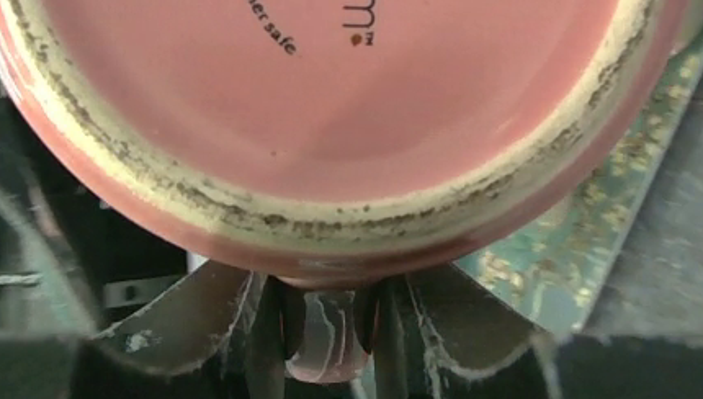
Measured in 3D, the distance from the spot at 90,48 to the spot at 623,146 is 0.428 m.
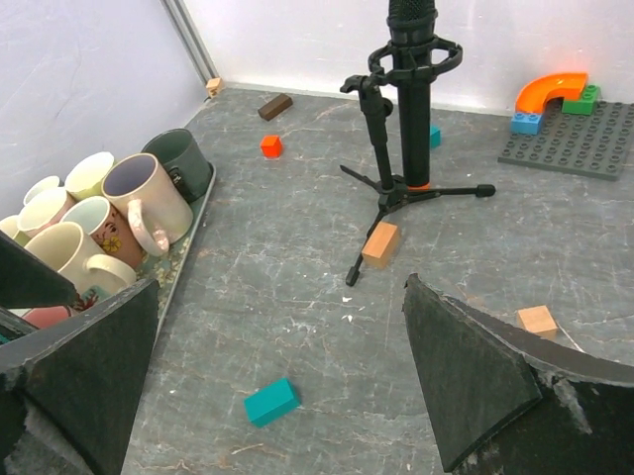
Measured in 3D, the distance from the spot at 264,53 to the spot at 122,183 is 0.396 m.
